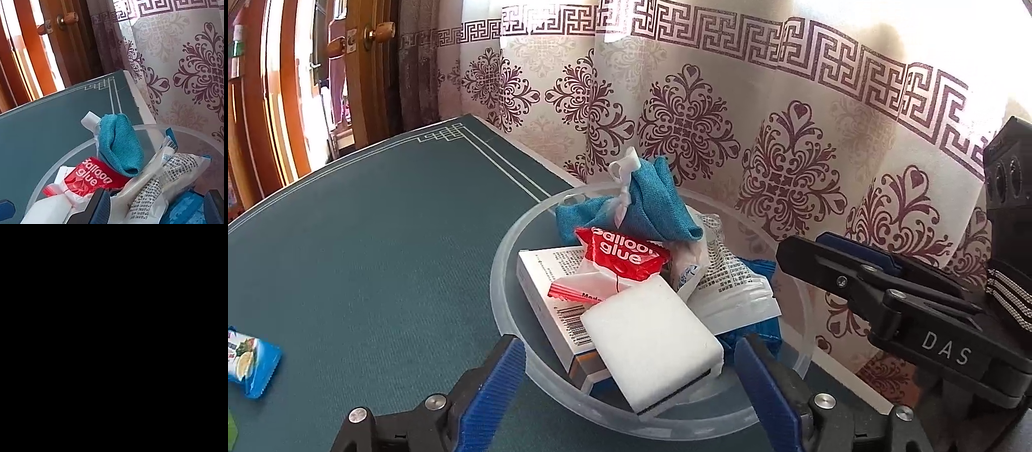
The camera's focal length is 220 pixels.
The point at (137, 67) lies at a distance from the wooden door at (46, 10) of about 21 inches.
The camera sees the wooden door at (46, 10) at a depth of 31 inches.
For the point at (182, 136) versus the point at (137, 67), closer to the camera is the point at (182, 136).
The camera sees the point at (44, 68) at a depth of 104 inches.
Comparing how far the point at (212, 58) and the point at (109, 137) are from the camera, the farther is the point at (212, 58).
